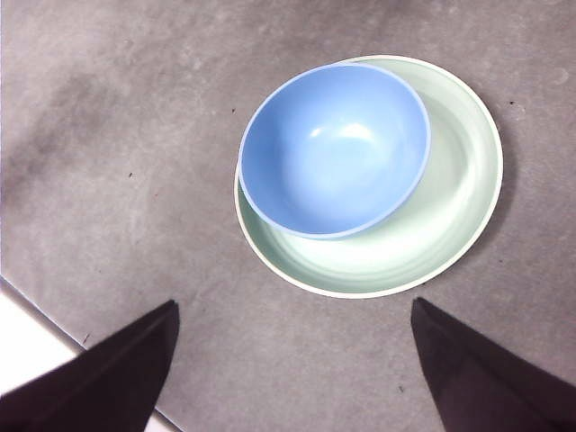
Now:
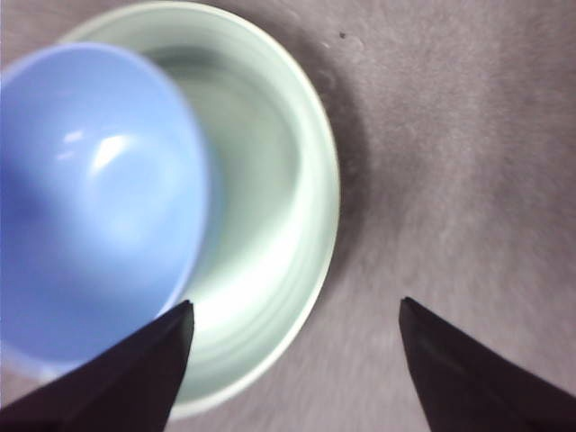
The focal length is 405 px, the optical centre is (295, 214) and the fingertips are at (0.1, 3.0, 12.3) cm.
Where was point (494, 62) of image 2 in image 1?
out of view
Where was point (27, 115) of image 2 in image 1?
[305, 97]
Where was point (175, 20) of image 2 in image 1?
[401, 68]
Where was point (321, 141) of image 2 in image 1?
[489, 158]
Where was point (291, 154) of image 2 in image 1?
[460, 164]
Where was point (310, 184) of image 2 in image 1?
[471, 185]
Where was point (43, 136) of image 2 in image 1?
[303, 114]
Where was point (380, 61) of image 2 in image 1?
[535, 123]
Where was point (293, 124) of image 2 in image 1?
[467, 145]
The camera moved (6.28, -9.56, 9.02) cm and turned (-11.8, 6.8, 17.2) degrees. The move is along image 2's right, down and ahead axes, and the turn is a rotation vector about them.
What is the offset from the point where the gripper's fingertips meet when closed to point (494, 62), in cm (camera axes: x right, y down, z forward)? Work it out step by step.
Match in image 1: out of view, so can't triangulate
Depth by eye: about 18.8 cm
Right of the camera = (x - centre x) * depth / focal length = (494 - 295) * 18.8 / 405 = 9.2 cm
Down from the camera = (y - centre y) * depth / focal length = (62 - 214) * 18.8 / 405 = -7.1 cm
From the fingertips = (right, down, depth) - fingertips = (9.2, -7.1, 18.8) - (0.1, 3.0, 12.3) = (9.1, -10.1, 6.5) cm
Between the fingers? no
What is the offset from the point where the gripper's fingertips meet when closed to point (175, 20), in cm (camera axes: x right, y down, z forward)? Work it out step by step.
Match in image 1: (401, 68)
Lens distortion: small
Without the rotation = (401, 68) rotated by (11.8, -6.8, -17.2) degrees = (295, -51)
Parallax in x = 295 - 175 = 120 px
Pixels from centre = 295 - 295 = 0 px
Depth = (focal length * move right - pixels from centre * move ahead) / parallax = (405 * 6.28 - 0 * 9.02) / 120 = (2543.4 - 0) / 120 = 2543.4 / 120 = 21.2 cm
Right of the camera = (x - centre x) * depth / focal length = (175 - 295) * 21.2 / 405 = -6.3 cm
Down from the camera = (y - centre y) * depth / focal length = (20 - 214) * 21.2 / 405 = -10.2 cm
From the fingertips = (right, down, depth) - fingertips = (-6.3, -10.2, 21.2) - (0.1, 3.0, 12.3) = (-6.4, -13.2, 8.9) cm
Between the fingers? no
